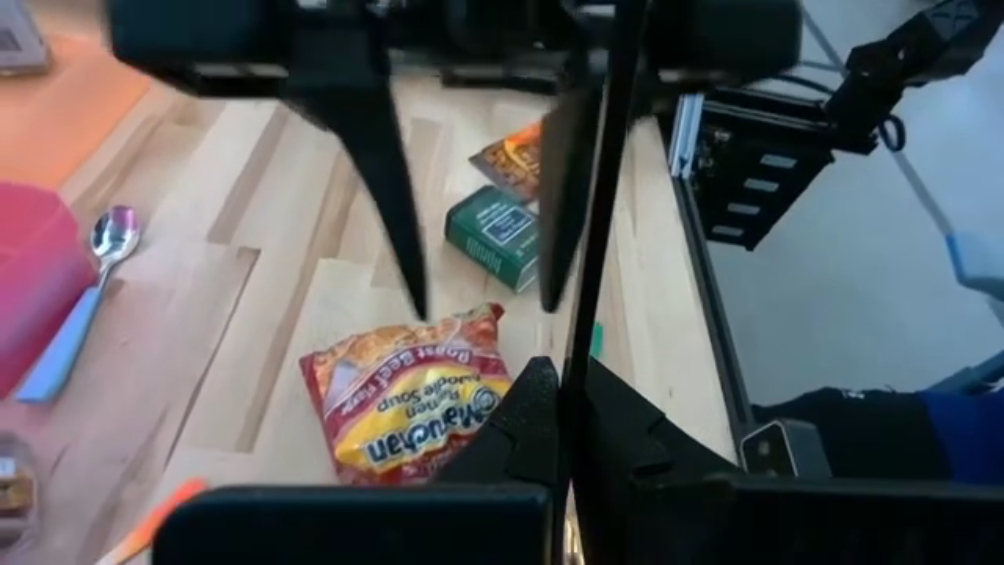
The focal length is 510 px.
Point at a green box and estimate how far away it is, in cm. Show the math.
Pixel: (490, 225)
Endpoints: (478, 261), (521, 207)
Size in the image = √((521 − 478)² + (261 − 207)²) = 69 px
Real size ≈ 5.8 cm
Depth = focal length × real size ÷ size in the image = 510 × 5.8 ÷ 69 = 42.9 cm
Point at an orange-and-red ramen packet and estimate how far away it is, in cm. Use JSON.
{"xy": [410, 383], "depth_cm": 30.3}
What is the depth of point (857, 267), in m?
1.716
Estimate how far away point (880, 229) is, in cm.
186.9
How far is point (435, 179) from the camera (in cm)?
47.1
